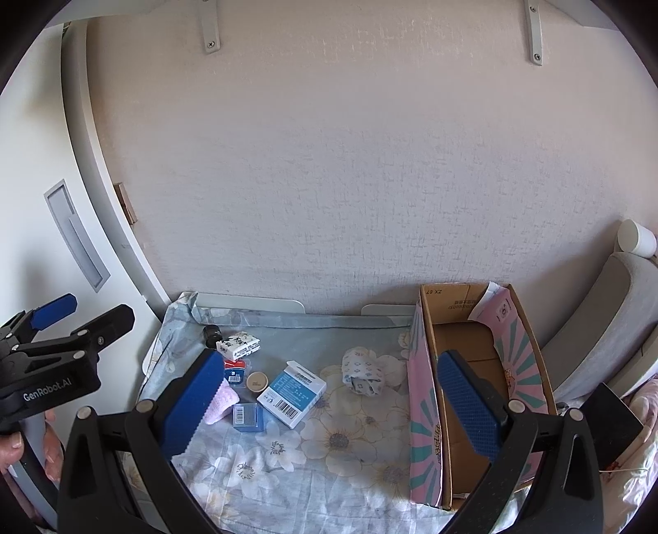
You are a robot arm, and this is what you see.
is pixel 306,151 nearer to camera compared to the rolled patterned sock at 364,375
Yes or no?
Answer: yes
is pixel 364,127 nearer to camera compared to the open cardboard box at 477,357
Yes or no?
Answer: yes
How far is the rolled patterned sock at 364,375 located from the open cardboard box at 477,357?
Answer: The rolled patterned sock at 364,375 and the open cardboard box at 477,357 sit about 204 mm from each other.
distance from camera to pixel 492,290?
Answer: Seen from the camera, pixel 492,290 lies at a depth of 336 mm.
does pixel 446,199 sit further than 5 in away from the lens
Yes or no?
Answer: yes
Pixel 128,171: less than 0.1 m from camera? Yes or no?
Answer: no
